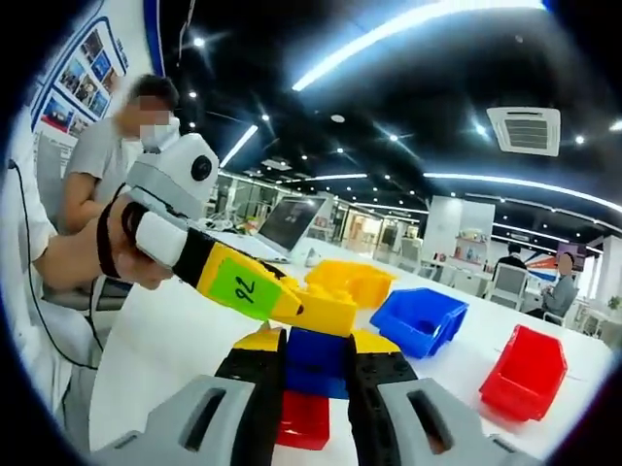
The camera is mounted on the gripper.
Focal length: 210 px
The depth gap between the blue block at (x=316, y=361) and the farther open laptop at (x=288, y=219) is 0.71 m.
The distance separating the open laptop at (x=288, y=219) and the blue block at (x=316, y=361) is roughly 0.73 m.
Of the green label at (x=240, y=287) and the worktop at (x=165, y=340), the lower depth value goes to the green label.
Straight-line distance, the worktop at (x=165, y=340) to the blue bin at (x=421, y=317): 0.43 m.
